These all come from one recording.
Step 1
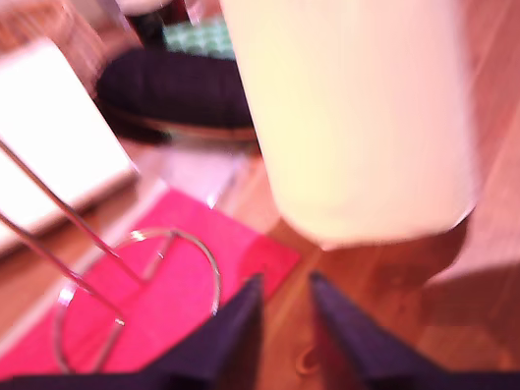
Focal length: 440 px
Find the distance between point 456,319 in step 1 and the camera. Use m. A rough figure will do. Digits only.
0.28
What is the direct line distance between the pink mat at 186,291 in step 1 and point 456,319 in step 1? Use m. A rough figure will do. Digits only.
0.19
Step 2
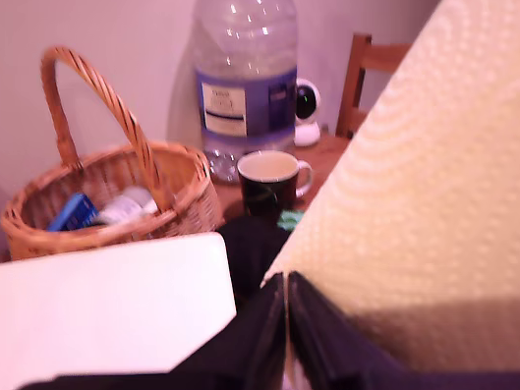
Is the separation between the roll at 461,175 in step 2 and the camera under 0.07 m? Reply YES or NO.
NO
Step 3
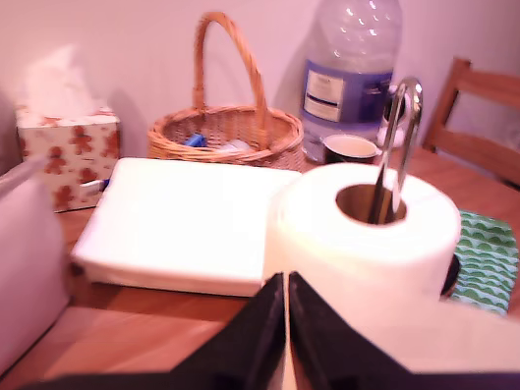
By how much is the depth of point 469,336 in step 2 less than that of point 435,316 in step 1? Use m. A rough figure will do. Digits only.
0.17
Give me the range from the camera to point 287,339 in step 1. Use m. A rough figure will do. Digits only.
0.30
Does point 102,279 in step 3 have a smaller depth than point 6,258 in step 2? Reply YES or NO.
YES
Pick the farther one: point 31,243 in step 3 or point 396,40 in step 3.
point 396,40 in step 3
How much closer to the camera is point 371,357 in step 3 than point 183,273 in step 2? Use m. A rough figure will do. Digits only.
0.30
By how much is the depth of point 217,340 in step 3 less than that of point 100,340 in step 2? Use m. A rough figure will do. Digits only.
0.26
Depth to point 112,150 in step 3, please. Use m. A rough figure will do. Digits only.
0.60
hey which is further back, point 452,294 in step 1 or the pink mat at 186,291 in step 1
pink mat at 186,291 in step 1
